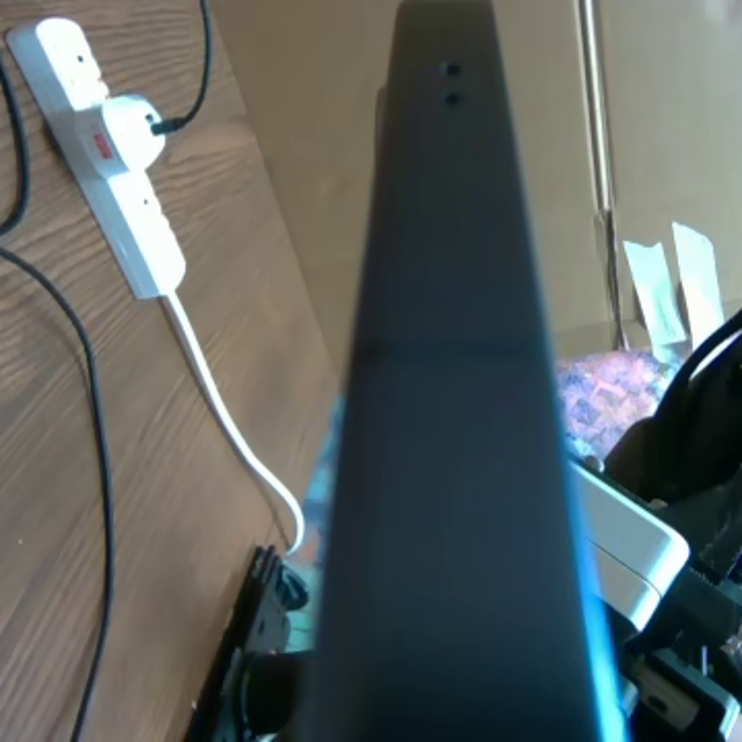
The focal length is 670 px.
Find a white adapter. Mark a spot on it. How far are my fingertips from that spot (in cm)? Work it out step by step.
Where the fingertips would meet: pixel (448, 609), depth: about 9.5 cm
White adapter: pixel (97, 122), depth: about 46.2 cm
Ahead = object depth - fingertip depth = 46.2 - 9.5 = 36.7 cm
Right of the fingertips: about -24.8 cm
Down from the fingertips: about -20.7 cm
Straight-line distance = sqrt(ahead^2 + right^2 + down^2) = sqrt(36.7^2 + (-24.8)^2 + (-20.7)^2) = 48.9 cm
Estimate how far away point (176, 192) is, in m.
0.638
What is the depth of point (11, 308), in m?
0.413
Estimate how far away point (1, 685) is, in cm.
36.1
